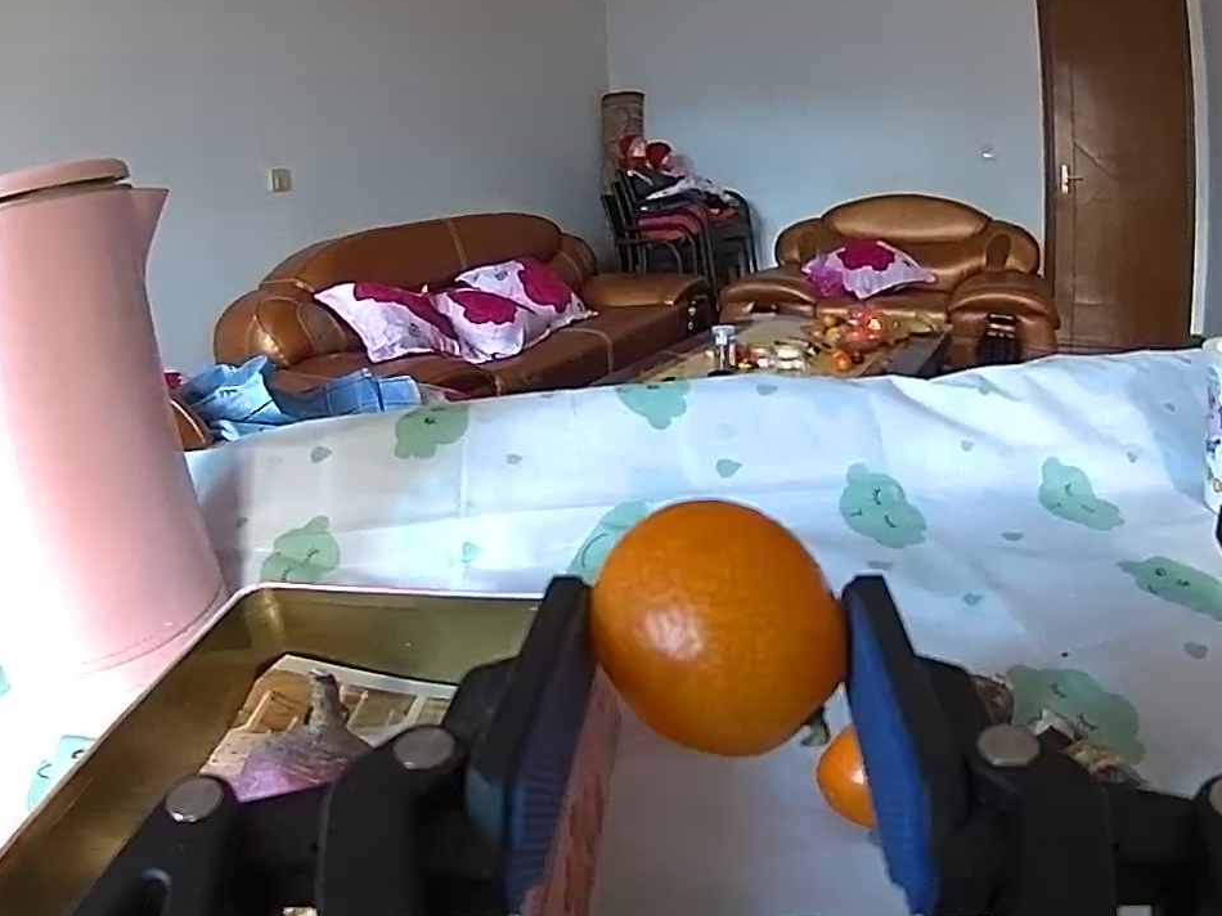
**Which side of the small orange fruit at column 713, row 613 would I tap, right or left as seen in the image, to move it closer to the pink kettle at column 84, row 555?**
Right.

**If the camera faces along -z, as in OpenGL, which would have the smaller z coordinate, the pink kettle at column 84, row 555 or the small orange fruit at column 713, row 613?**
The pink kettle.

**With 12 o'clock as straight ahead, which is closer to the direction of the pink kettle at column 84, row 555 for a viewer at the camera looking where it looks: 9 o'clock or 3 o'clock?**
9 o'clock.

**To reach the tin tray at column 419, row 636 from the image centre, should the gripper move away from or towards the image's left edge?**
Towards.

**Where would the tin tray at column 419, row 636 land, bottom or top, once the image is given a quarter-turn counterclockwise?**
Bottom.

